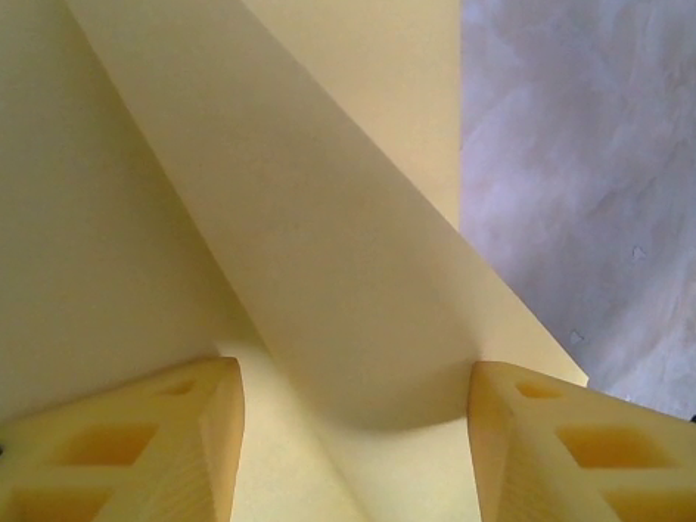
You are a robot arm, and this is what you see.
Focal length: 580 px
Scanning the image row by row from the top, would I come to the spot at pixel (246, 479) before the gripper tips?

no

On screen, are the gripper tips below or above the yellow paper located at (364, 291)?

below

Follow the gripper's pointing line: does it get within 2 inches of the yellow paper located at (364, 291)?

yes

